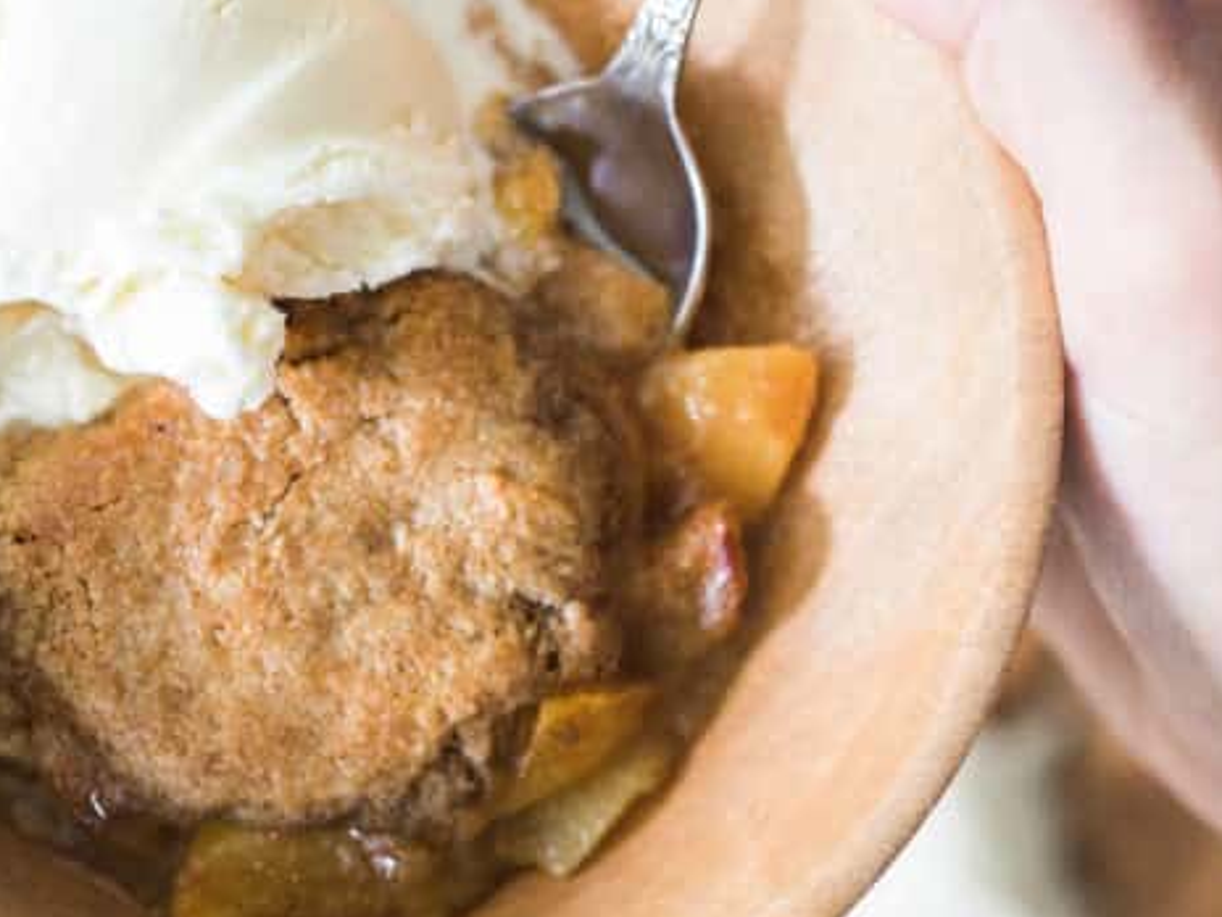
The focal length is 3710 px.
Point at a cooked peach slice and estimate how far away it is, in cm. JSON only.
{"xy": [309, 889], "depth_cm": 40.5}
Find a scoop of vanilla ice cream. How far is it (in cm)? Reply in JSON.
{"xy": [180, 156], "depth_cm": 39.0}
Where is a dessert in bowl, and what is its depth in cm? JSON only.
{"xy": [275, 428], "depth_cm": 39.7}
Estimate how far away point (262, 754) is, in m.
0.40
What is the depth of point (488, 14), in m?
0.41
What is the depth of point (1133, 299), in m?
0.41
